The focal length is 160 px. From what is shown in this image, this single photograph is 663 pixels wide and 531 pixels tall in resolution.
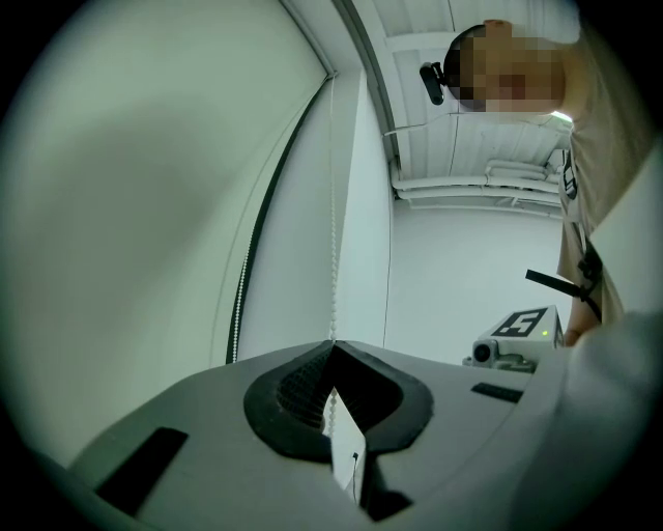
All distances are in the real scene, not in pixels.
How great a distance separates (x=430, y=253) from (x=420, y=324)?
2.589 feet

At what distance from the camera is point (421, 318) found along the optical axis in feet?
4.83

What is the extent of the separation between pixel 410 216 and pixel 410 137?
91.4 cm

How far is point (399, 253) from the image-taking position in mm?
1755

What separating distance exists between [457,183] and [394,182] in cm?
67.7

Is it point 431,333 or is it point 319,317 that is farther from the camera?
point 431,333

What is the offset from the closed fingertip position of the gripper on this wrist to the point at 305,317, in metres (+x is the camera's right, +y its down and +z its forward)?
(-0.062, 0.044, 0.168)

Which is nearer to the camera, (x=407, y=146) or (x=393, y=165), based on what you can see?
(x=407, y=146)

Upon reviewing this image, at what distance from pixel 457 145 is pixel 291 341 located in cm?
217.1

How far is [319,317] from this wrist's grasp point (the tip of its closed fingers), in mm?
169

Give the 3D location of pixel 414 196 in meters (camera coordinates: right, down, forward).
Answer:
(0.929, -0.794, 1.611)

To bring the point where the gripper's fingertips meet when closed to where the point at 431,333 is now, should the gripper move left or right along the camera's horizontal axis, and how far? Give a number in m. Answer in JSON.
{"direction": "right", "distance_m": 0.992}

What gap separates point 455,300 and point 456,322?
0.23 m

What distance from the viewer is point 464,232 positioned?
59.15 inches

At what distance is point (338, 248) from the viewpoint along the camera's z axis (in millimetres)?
287

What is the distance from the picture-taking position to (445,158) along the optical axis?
1360 mm

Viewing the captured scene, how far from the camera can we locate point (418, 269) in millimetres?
1627

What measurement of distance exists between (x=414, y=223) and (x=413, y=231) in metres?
0.12

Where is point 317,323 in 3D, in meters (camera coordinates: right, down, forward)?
(-0.030, 0.104, 0.269)

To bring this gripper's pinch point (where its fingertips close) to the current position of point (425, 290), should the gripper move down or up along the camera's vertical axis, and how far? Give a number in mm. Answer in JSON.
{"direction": "down", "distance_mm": 225}

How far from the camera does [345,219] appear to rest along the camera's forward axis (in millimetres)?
306

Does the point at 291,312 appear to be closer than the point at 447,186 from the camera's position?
Yes

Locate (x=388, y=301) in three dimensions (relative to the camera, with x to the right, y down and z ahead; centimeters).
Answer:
(43.0, 28.6, 118.2)

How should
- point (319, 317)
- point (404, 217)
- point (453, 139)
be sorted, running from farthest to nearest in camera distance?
point (404, 217) > point (453, 139) > point (319, 317)

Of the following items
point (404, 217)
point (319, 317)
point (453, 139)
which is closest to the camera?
point (319, 317)

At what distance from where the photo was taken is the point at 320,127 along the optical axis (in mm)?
460

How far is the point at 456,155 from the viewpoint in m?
1.27
